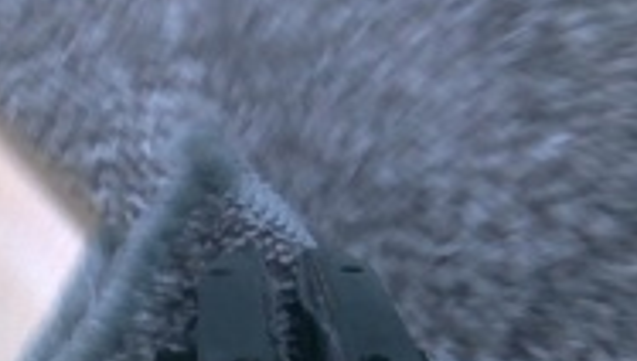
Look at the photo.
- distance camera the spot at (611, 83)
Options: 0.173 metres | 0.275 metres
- 0.173 metres
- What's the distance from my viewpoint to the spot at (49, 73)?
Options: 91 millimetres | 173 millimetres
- 173 millimetres
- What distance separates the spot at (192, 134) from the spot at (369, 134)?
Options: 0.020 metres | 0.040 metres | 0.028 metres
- 0.040 metres
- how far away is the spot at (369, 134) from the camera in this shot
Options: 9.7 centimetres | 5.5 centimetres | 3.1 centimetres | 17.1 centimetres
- 17.1 centimetres
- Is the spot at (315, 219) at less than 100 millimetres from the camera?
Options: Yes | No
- No
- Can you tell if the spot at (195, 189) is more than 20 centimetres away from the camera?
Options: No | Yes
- No
